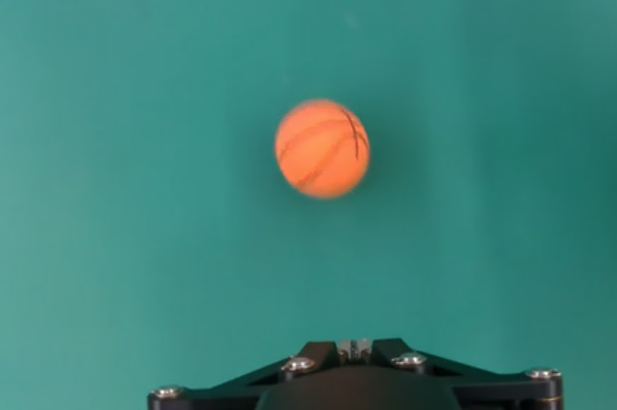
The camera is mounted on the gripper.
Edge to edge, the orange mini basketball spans 5.9 cm.
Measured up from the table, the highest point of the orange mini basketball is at 5.8 cm.
